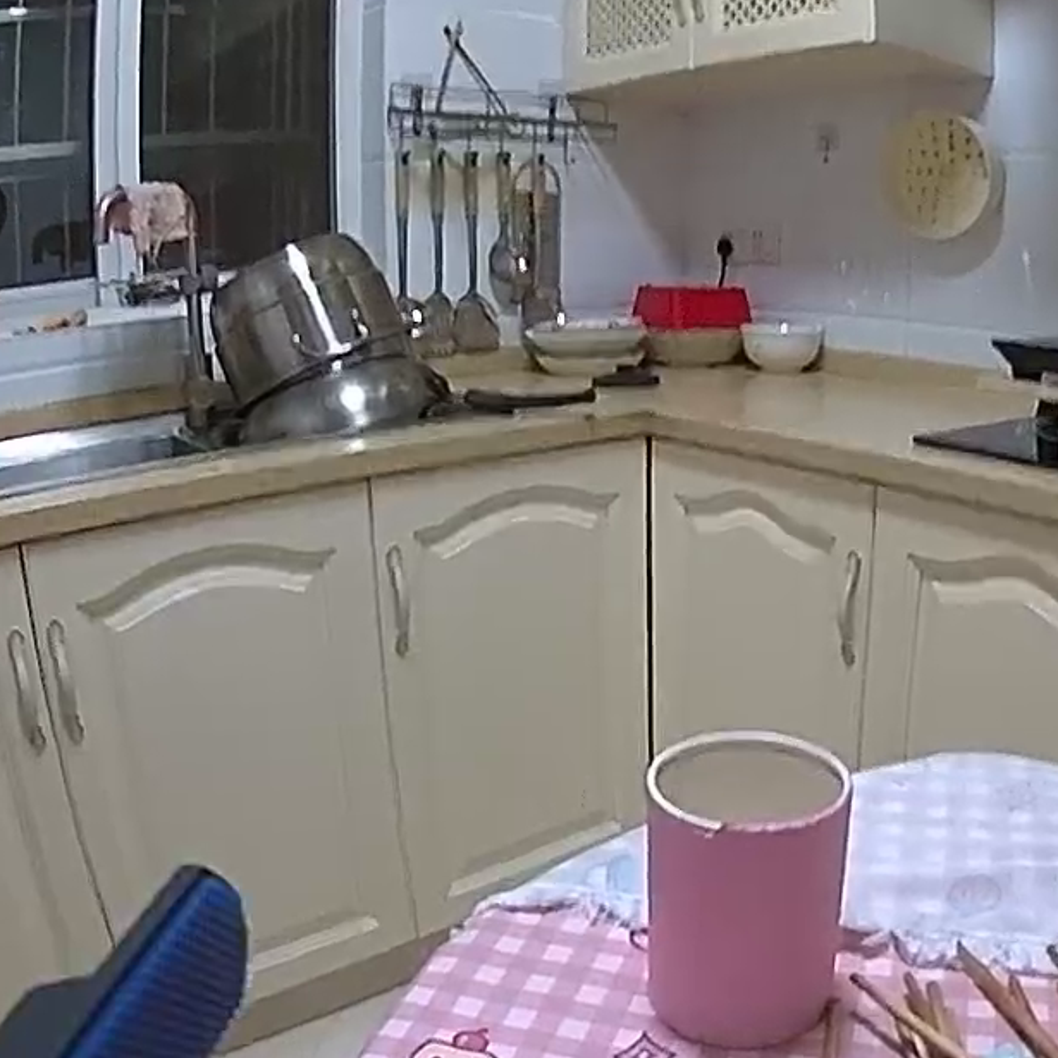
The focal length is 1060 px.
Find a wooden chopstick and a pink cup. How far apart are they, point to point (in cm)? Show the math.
Wooden chopstick: at (833, 1031), depth ≈ 40.8 cm
Pink cup: at (756, 876), depth ≈ 37.9 cm
Gap in the image plane ≈ 8.6 cm
Depth gap = 40.8 − 37.9 = 2.9 cm
Total distance = √(gap in the image plane² + depth gap²) = √(8.6² + 2.9²) = 9.1 cm
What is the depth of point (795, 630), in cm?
135.3
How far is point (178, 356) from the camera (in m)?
1.543
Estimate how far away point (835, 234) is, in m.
1.876
